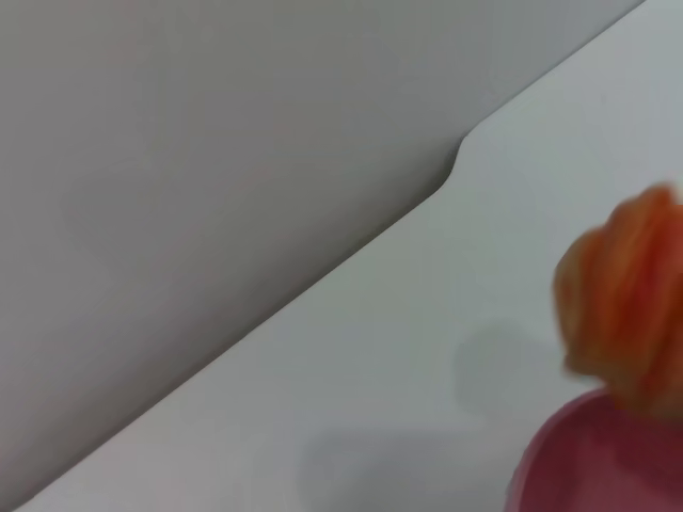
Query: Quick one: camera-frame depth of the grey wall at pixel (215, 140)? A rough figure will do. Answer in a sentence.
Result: I'd say 33 centimetres.
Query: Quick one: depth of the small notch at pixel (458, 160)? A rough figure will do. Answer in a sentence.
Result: I'd say 45 centimetres.
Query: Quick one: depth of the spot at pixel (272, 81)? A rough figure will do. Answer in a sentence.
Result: I'd say 33 centimetres.
